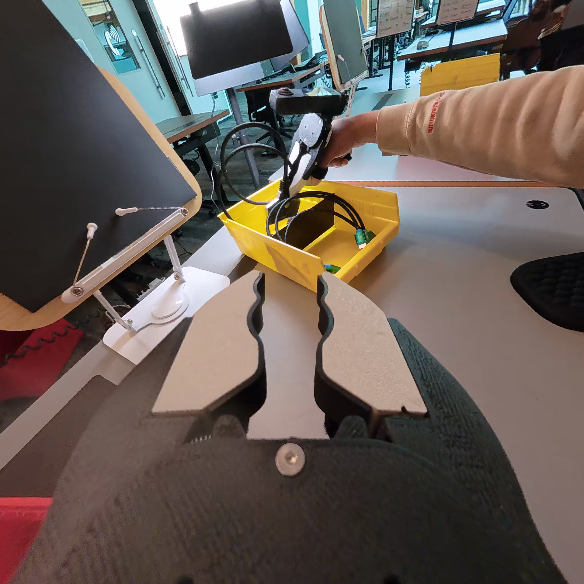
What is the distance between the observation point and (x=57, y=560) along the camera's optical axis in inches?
1.57

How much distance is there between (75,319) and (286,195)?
1.934 meters

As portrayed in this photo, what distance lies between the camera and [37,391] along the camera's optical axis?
126.3 cm

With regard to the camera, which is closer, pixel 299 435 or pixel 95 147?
pixel 299 435

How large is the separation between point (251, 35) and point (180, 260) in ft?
5.780

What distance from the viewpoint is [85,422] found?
35.6 centimetres

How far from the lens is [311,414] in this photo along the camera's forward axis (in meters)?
0.304

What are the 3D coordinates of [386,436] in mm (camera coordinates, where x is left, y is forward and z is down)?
(-23, 60, 36)

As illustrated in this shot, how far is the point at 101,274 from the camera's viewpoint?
318 mm

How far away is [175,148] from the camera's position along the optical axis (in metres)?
1.702

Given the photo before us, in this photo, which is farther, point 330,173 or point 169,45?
point 169,45

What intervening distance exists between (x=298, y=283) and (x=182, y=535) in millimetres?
428

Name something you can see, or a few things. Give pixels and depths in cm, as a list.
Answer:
- bin [284,252]: 41.3 cm
- tilted black board [78,142]: 32.5 cm
- grey table [442,347]: 32.9 cm
- white stand [167,303]: 48.9 cm

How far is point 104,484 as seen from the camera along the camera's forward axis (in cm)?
4.9

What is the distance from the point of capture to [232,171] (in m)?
3.185

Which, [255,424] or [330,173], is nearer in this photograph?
[255,424]

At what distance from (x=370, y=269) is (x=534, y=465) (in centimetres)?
31.7

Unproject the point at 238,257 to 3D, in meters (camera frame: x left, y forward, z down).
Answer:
(0.124, 0.570, -0.080)
